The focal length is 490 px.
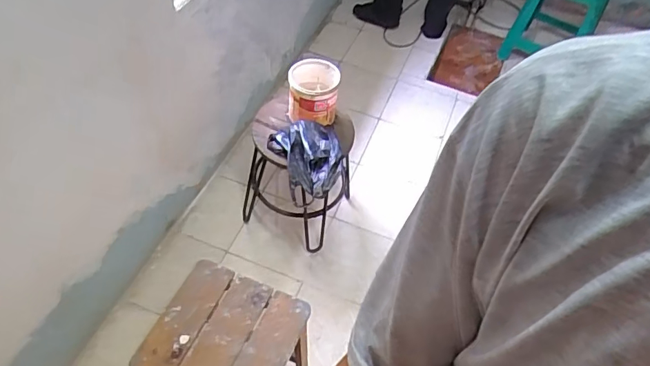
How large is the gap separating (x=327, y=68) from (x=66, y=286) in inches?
41.60

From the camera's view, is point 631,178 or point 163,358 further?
point 163,358

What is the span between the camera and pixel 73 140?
4.321ft

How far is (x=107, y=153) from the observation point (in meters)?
1.458

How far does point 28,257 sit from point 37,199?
0.572ft

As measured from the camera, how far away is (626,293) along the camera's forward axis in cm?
21.2

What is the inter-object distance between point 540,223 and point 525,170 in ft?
0.092

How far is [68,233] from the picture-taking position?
144.3 centimetres

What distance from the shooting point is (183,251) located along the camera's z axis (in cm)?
181.5

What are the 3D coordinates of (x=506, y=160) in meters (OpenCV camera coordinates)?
(0.098, -0.012, 0.268)

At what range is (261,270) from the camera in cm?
181.3

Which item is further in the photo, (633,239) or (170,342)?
(170,342)

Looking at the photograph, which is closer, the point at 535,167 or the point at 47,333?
the point at 535,167

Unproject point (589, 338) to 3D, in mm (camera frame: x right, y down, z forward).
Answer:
(122, 72, 227)

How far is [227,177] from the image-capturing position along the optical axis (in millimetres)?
2042

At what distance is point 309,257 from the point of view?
71.69 inches

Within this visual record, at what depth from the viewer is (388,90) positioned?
2594mm

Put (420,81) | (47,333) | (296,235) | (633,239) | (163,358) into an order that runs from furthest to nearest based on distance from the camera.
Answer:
(420,81) → (296,235) → (47,333) → (163,358) → (633,239)

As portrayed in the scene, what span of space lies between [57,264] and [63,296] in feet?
0.321

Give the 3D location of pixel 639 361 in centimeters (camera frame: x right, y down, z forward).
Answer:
(13.4, 7.6, 21.0)

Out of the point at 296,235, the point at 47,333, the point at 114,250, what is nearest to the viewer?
the point at 47,333

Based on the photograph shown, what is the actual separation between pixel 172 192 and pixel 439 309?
62.73 inches

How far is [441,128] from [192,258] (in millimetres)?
1395
